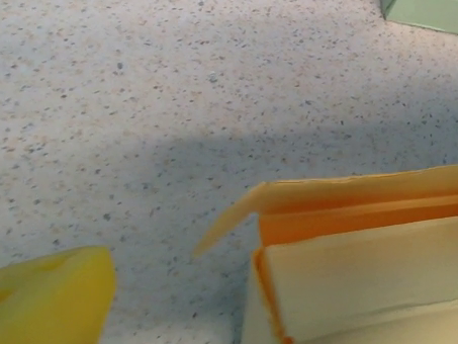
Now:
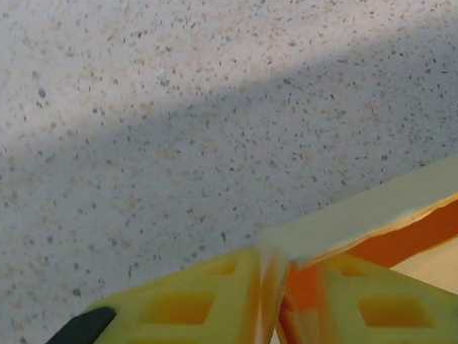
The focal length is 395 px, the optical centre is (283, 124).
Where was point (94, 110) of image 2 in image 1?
[155, 87]
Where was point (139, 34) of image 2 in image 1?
[201, 42]
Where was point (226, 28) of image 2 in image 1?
[269, 54]
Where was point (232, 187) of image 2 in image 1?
[247, 170]
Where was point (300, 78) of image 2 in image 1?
[319, 102]
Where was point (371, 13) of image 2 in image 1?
[385, 69]
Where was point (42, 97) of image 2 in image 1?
[119, 68]
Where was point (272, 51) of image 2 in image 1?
[301, 78]
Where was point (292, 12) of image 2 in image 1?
[322, 54]
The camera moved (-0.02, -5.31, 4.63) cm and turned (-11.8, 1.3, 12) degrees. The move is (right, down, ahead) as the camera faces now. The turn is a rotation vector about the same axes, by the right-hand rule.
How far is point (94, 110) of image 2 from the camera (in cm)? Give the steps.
Same point in image 1: (155, 87)
Lens distortion: small
With the camera's turn undone = (155, 87) rotated by (11.8, -1.3, -12) degrees = (127, 32)
Parallax in y = 32 - 110 = -78 px
Pixels from centre = 32 - 124 = -92 px
Depth = (focal length * move down - pixels from centre * move ahead) / parallax = (395 * (-5.31) - (-92) * 4.63) / (-78) = (-2097.45 - (-425.96)) / (-78) = -1671.49 / (-78) = 21.4 cm
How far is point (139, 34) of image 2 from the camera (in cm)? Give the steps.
Same point in image 1: (201, 42)
Lens distortion: small
With the camera's turn undone = (201, 42) rotated by (11.8, -1.3, -12) degrees = (161, -26)
Parallax in y = -26 - 34 = -60 px
Pixels from centre = -26 - 124 = -150 px
Depth = (focal length * move down - pixels from centre * move ahead) / parallax = (395 * (-5.31) - (-150) * 4.63) / (-60) = (-2097.45 - (-694.5)) / (-60) = -1402.95 / (-60) = 23.4 cm
